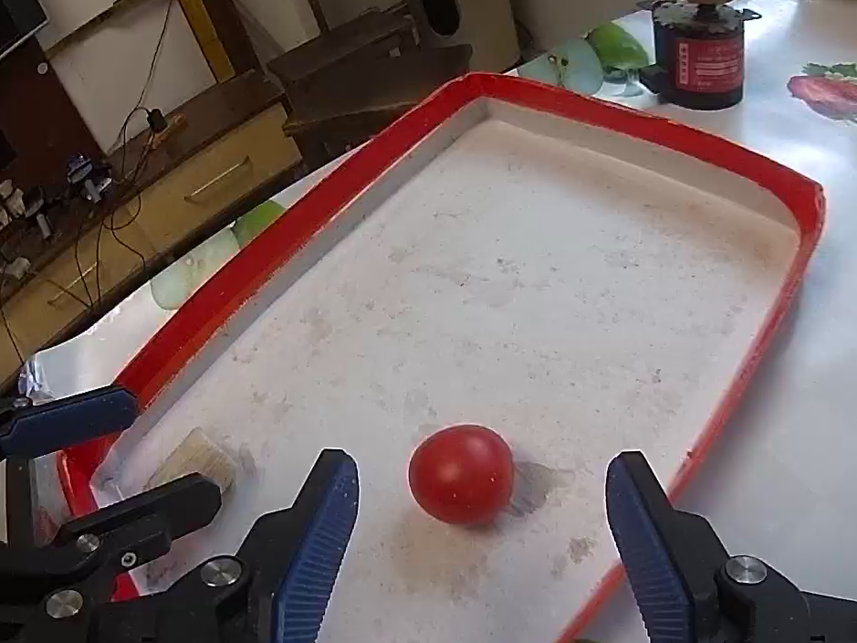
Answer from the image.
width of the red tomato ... 1.3in
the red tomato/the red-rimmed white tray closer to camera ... the red tomato
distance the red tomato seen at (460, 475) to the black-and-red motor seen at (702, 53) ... 10.6in
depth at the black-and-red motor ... 11.1in
